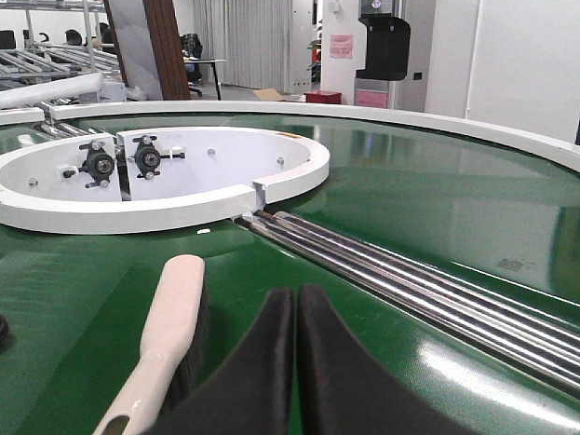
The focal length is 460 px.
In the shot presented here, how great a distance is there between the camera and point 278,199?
2.405ft

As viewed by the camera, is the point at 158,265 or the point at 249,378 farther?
the point at 158,265

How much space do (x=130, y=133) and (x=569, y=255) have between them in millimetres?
925

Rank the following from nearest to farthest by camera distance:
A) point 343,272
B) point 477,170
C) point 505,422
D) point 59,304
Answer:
point 505,422
point 59,304
point 343,272
point 477,170

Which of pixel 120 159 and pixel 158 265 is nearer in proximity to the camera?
pixel 158 265

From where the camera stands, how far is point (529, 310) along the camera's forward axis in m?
0.458

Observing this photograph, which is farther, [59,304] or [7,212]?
[7,212]

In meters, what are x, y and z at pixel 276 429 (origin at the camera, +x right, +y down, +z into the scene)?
(-0.002, 0.028, 0.061)

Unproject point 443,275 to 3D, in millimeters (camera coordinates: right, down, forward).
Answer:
(175, 66, 529)

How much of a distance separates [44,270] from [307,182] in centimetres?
41.4

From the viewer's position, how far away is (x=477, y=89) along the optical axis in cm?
343.3

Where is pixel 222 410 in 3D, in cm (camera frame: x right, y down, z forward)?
(-1.0, 2.7, 6.6)

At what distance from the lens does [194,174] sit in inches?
45.82

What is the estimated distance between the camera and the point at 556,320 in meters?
0.440

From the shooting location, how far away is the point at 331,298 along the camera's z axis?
1.564 ft

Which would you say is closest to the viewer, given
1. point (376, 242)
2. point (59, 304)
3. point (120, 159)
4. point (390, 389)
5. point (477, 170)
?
point (390, 389)

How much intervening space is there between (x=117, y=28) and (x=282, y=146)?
157.3 centimetres

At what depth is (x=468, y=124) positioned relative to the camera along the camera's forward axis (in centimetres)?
128.3

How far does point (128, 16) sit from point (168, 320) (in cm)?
208.4

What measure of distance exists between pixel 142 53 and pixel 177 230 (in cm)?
171.2

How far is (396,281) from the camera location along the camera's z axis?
511 millimetres

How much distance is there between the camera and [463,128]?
4.252 ft

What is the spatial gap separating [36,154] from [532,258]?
0.880 m
